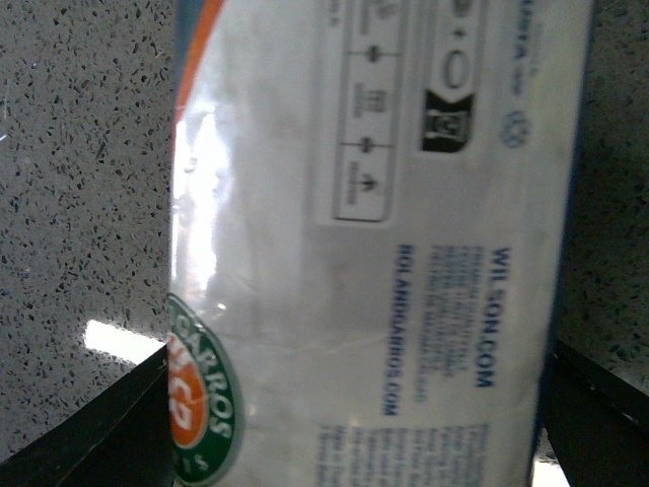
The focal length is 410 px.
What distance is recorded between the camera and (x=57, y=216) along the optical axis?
156 mm

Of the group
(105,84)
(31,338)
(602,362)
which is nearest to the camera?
(602,362)

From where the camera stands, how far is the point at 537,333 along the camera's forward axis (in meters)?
0.064

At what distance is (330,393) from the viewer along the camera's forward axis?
62 mm

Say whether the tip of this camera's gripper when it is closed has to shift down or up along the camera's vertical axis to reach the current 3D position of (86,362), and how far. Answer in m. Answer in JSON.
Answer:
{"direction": "down", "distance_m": 0.022}

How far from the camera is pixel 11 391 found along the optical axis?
0.171 m

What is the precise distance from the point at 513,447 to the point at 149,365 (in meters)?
0.070

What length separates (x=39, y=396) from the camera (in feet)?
0.546

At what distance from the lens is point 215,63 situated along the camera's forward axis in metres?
0.060

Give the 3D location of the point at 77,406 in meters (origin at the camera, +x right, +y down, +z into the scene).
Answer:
(-0.099, 0.063, 0.161)

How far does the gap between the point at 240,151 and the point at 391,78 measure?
24 millimetres

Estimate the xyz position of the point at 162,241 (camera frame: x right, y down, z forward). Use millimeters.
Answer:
(-57, -2, 142)

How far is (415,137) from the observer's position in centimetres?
5.6

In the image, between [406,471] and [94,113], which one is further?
[94,113]

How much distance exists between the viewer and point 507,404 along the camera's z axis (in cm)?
6.4

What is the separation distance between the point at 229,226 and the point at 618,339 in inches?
4.26

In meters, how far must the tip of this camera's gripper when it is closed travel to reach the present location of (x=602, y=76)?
0.092

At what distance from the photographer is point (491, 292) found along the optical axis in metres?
0.061

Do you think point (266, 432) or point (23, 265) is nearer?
point (266, 432)

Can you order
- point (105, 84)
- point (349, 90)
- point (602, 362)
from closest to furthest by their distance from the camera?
1. point (349, 90)
2. point (602, 362)
3. point (105, 84)

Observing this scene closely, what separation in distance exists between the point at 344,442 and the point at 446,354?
21 millimetres

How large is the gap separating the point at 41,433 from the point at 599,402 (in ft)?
0.659

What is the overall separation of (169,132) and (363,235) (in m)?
0.105

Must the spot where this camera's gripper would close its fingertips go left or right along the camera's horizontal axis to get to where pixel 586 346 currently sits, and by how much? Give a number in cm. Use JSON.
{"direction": "right", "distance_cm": 6.4}

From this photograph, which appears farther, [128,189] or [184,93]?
[128,189]

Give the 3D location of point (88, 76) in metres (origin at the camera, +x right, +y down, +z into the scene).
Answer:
(-0.086, -0.063, 0.145)

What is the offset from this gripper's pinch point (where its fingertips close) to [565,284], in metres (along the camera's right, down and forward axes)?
(0.058, -0.013, 0.010)
